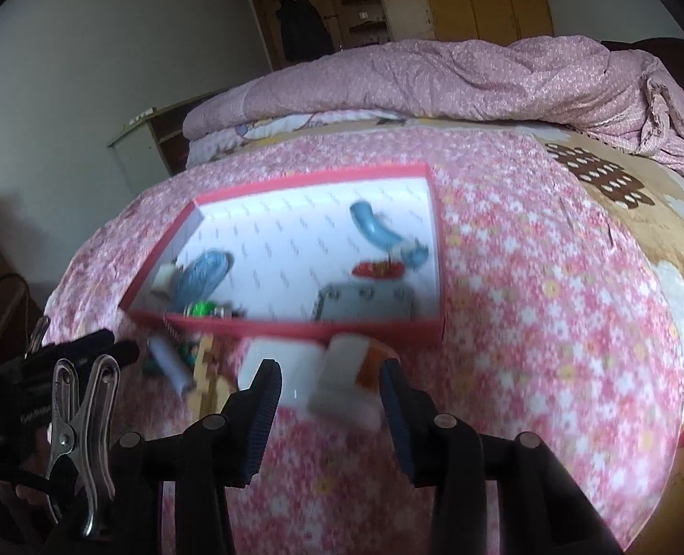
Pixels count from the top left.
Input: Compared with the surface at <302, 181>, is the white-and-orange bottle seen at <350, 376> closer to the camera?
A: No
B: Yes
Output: B
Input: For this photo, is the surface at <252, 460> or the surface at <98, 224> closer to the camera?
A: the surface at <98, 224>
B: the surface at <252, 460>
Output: B
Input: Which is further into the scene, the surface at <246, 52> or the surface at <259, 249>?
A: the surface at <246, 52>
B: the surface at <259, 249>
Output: A
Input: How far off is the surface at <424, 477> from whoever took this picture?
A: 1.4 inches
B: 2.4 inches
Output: B
